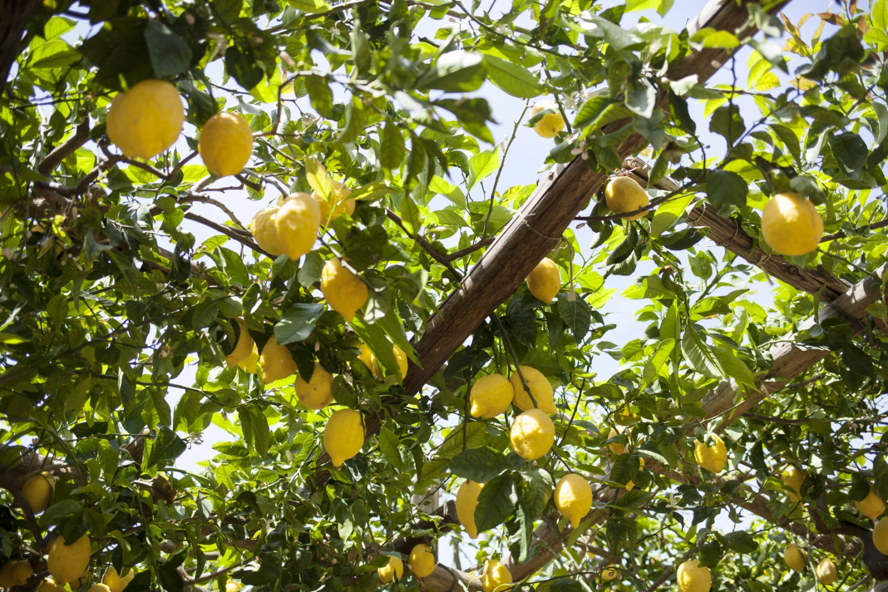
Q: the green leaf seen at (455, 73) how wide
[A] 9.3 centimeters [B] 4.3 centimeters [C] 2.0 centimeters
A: B
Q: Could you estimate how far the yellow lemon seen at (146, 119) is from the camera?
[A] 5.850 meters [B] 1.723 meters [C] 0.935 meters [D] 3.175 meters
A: C
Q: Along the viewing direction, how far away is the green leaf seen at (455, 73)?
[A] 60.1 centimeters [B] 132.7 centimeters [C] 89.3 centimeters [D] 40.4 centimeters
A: C
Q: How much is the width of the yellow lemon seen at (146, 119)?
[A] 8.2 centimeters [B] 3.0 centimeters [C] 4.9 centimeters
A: A
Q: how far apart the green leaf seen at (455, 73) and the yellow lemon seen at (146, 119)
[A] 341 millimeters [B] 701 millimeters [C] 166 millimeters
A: A
